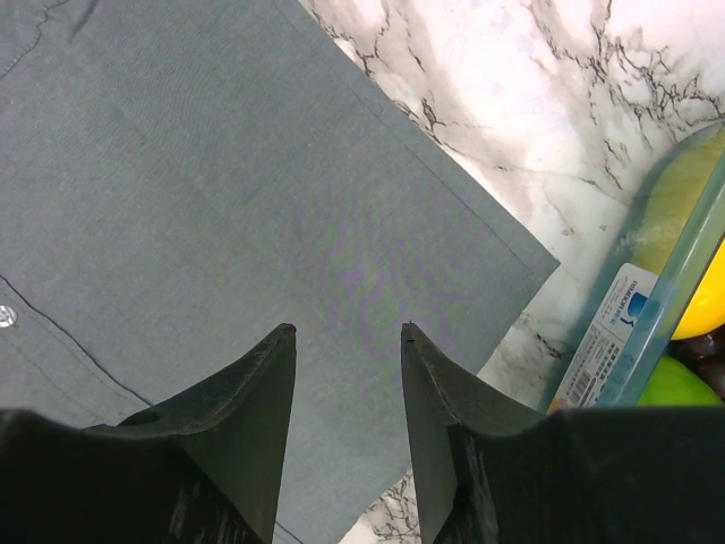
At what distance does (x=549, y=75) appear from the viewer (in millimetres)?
231

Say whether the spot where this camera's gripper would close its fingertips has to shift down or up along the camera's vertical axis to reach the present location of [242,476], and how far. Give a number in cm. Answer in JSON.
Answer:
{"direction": "down", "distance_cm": 1.9}

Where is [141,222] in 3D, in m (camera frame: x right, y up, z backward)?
(-0.117, 0.027, -0.230)

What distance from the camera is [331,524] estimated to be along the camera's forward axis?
11.31 inches

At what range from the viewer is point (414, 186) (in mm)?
239

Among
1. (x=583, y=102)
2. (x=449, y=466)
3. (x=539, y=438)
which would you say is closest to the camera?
(x=539, y=438)

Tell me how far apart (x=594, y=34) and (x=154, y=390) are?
0.308 m

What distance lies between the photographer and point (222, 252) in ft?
0.783

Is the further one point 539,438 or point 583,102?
point 583,102

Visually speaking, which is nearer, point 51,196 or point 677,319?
point 677,319

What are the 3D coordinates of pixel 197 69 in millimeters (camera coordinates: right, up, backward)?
(-82, 100, -215)

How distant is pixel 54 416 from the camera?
254mm

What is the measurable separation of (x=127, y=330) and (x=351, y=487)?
16.6 cm

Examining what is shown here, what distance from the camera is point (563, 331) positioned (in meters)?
0.268

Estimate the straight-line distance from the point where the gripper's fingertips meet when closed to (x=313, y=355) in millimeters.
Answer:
115

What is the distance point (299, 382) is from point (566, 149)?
199mm

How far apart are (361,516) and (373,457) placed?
4.7 cm

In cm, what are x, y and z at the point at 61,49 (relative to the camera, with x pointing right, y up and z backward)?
(-14.2, 10.5, -20.5)

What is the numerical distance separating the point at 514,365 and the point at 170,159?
0.226 metres

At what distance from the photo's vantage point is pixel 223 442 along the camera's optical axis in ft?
0.241

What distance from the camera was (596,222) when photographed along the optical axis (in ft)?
0.828

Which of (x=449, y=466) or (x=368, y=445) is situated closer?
(x=449, y=466)

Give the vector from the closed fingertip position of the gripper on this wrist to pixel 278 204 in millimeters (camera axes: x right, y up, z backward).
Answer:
(-40, 56, -86)

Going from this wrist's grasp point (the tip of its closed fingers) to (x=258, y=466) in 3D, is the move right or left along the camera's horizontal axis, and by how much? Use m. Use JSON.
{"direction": "left", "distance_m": 0.017}

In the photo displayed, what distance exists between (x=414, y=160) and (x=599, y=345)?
0.135m

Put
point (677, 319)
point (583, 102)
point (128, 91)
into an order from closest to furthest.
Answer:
point (677, 319), point (128, 91), point (583, 102)

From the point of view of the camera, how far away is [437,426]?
0.254ft
